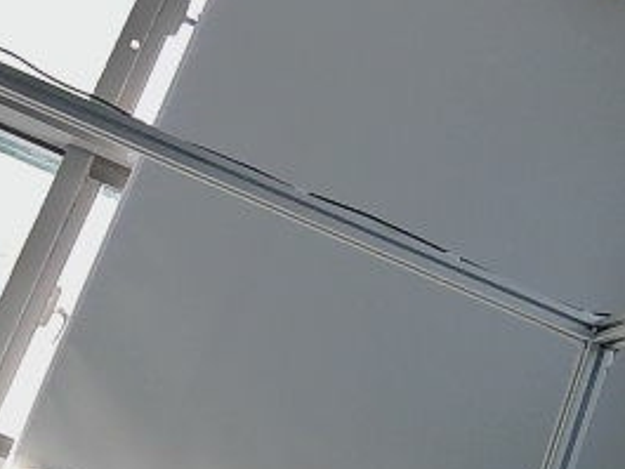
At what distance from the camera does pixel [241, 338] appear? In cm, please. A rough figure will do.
251

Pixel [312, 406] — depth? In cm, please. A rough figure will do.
251

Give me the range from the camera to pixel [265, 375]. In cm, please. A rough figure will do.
250

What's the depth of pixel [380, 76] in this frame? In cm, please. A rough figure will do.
275

